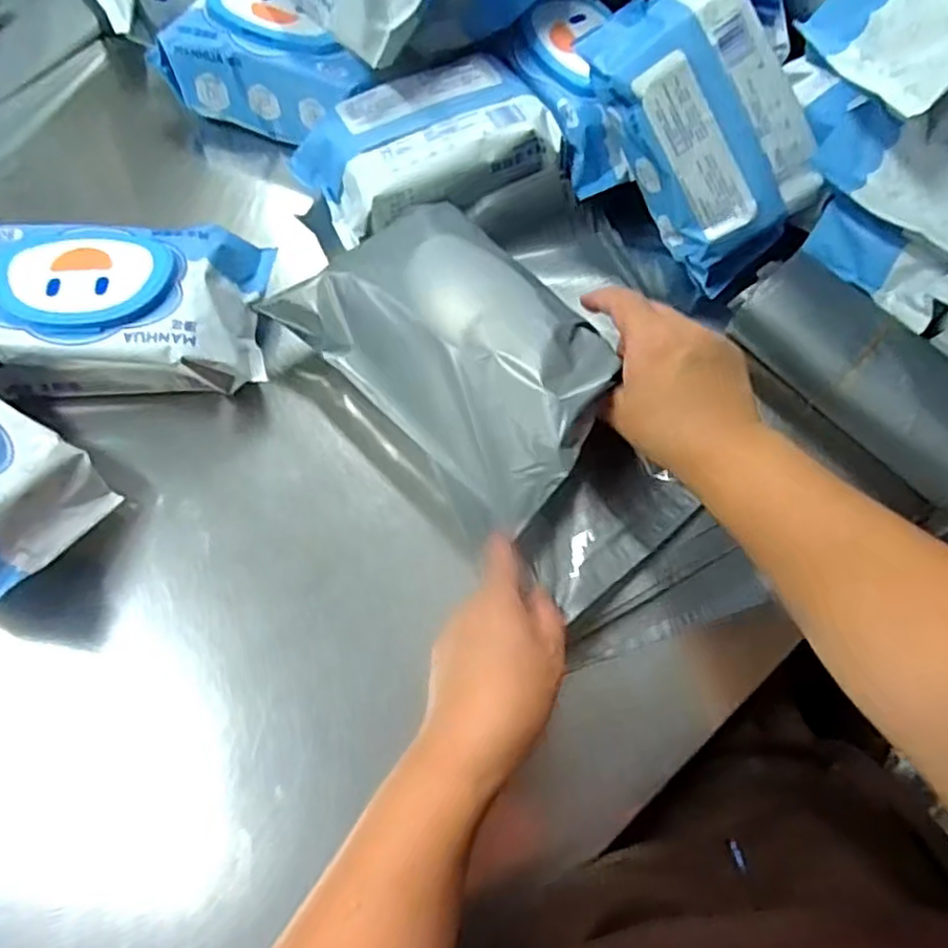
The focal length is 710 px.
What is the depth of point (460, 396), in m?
0.42
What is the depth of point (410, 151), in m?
0.49
